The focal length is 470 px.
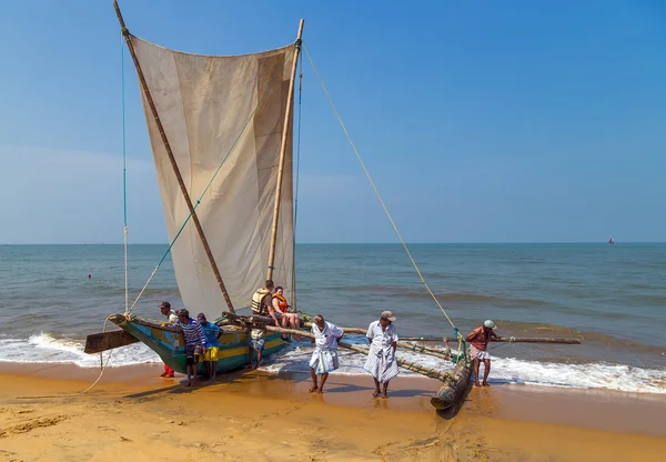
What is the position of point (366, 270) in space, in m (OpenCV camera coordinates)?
(3.47, 4.03, 48.00)

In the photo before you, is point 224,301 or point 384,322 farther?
point 224,301

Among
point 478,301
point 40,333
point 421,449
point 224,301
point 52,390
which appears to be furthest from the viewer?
point 478,301

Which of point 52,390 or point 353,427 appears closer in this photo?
point 353,427

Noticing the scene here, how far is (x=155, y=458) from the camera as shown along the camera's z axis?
5.30 metres

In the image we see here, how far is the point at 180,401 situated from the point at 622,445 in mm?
6781

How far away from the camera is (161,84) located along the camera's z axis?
34.6 feet

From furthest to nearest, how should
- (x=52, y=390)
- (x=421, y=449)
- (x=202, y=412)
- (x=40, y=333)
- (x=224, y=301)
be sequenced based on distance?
(x=40, y=333), (x=224, y=301), (x=52, y=390), (x=202, y=412), (x=421, y=449)

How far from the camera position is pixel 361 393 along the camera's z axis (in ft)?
28.5

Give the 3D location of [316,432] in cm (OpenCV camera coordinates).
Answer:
(-22, 281, 654)

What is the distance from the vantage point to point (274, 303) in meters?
9.77

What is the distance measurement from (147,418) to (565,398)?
7.38 metres

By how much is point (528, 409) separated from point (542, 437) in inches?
53.7

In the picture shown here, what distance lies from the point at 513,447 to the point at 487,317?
13.7m

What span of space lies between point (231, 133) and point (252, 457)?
291 inches

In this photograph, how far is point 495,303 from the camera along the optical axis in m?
23.1

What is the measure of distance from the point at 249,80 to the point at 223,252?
13.4ft

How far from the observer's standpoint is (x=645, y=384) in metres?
9.81

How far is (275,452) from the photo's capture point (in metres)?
5.66

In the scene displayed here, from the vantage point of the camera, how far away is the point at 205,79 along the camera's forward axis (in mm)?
10727

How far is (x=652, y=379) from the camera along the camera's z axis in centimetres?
1024

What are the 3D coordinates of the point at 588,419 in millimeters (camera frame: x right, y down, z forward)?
(4225, 3107, 7742)
